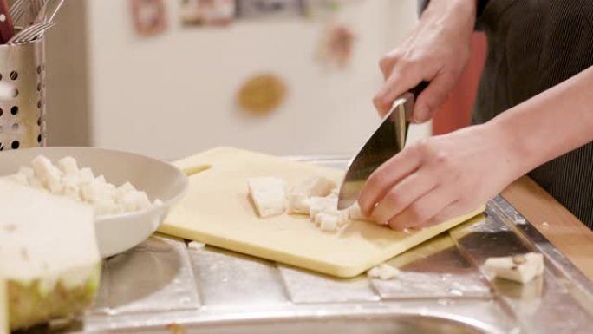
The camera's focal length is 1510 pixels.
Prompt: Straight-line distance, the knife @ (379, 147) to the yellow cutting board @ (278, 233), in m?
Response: 0.186 meters

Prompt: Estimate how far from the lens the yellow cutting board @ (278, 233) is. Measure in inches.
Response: 65.6 inches

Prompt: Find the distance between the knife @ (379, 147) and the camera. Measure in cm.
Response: 177.4 centimeters

